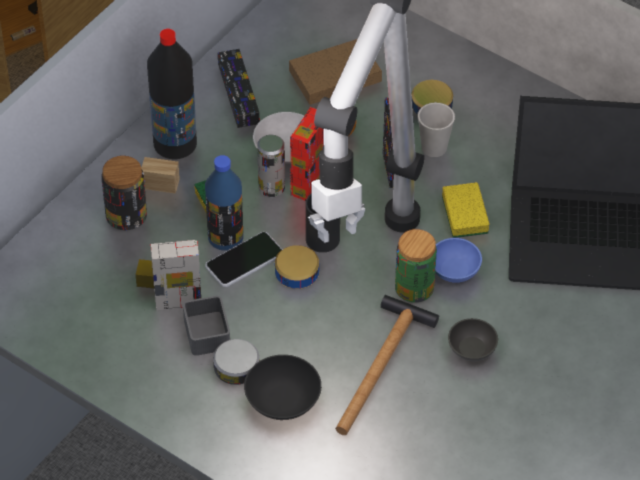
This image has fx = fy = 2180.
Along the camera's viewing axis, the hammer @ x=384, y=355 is 4.0 metres out.
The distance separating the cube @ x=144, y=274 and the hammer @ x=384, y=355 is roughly 0.5 metres.
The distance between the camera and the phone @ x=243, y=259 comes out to 4.2 metres.
